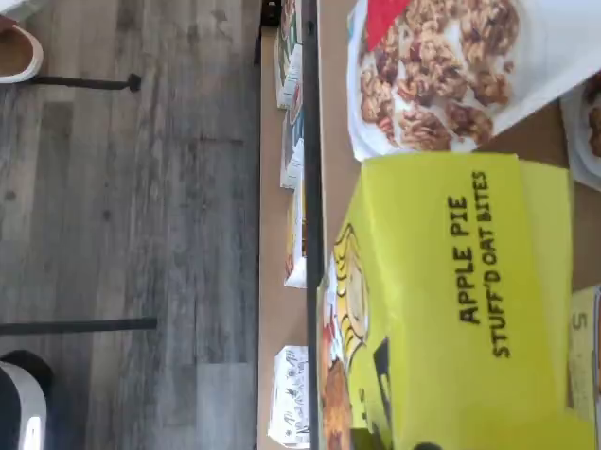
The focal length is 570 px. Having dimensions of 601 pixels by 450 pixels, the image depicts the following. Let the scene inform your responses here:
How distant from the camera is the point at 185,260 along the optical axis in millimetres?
1026

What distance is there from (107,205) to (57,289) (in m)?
0.17

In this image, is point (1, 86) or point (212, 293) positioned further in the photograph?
point (1, 86)

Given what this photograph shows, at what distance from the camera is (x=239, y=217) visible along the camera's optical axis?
1063mm

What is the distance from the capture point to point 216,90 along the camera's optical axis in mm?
1140

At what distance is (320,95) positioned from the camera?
338 mm

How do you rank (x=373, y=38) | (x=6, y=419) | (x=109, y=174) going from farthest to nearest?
(x=109, y=174) > (x=6, y=419) > (x=373, y=38)

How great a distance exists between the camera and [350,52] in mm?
320

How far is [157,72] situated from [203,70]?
8.8cm

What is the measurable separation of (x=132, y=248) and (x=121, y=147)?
0.20m

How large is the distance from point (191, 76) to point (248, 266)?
0.40 m

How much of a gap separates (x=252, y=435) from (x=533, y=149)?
2.474 feet

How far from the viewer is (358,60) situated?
30.7 centimetres

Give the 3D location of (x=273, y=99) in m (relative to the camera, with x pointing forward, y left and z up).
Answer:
(1.066, 0.051, 0.233)

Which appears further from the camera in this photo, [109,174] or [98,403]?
[109,174]

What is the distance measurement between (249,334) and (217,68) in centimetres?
53.5

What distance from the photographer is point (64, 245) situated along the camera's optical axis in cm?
101.0

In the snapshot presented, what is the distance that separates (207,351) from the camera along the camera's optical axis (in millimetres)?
981

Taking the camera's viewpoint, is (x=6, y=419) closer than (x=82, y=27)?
Yes

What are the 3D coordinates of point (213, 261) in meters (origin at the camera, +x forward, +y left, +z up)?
(1.031, 0.157, -0.066)

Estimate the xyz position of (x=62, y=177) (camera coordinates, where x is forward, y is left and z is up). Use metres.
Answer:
(1.048, 0.430, 0.086)

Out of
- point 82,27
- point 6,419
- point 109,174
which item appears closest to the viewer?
point 6,419

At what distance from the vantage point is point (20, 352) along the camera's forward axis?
0.85 m
